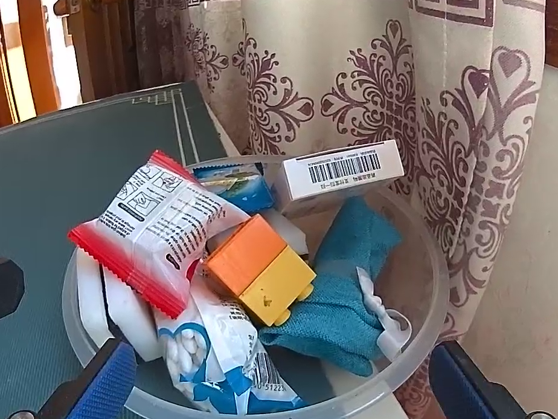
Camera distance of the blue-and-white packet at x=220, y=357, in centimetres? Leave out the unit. 13.0
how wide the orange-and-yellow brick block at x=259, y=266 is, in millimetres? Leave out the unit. 38
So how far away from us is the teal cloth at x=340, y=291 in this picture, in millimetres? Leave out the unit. 172
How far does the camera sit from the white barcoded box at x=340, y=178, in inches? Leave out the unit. 7.0
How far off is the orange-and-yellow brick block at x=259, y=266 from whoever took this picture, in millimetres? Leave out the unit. 157
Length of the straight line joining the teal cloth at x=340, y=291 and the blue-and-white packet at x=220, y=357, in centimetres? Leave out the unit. 6.8
